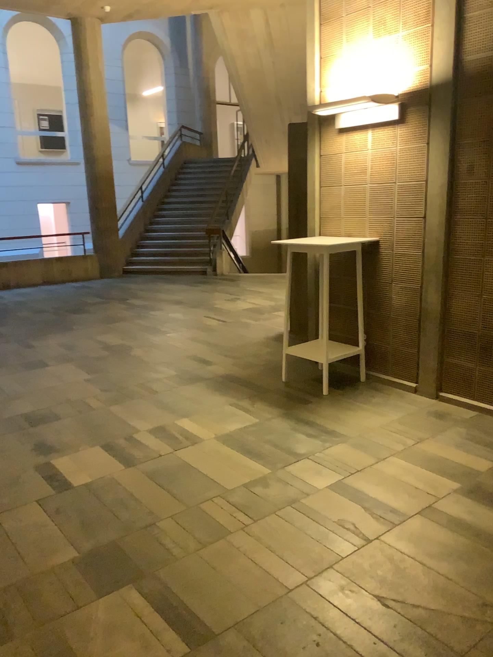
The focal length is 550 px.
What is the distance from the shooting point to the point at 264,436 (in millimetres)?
3527

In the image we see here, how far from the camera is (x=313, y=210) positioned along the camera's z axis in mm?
4812

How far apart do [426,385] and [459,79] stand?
2.13 m

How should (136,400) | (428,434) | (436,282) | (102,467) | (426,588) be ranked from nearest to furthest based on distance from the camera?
1. (426,588)
2. (102,467)
3. (428,434)
4. (436,282)
5. (136,400)

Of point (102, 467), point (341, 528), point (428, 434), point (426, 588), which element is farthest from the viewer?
point (428, 434)

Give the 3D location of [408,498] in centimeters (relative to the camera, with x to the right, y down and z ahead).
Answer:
(82, 89, 274)

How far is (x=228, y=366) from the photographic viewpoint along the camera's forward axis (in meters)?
4.93

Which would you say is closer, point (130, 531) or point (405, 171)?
point (130, 531)

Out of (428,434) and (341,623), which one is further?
(428,434)

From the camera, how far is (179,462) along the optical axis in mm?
3211

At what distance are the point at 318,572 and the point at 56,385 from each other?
3.05 metres

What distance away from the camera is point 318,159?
4617mm

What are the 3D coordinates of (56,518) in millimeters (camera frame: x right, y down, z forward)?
(-923, 963, 2662)

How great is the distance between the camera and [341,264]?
449 cm

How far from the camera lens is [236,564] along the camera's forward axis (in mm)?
2291

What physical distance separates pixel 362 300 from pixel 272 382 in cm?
100

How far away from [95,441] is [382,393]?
2.16 meters

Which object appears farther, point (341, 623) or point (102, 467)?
point (102, 467)

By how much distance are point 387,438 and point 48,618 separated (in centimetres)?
217

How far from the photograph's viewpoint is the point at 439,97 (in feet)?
12.1

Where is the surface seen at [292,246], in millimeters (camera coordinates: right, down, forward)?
(370, -586, 4266)

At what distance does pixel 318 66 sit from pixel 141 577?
4112 mm

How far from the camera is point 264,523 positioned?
2.58 metres
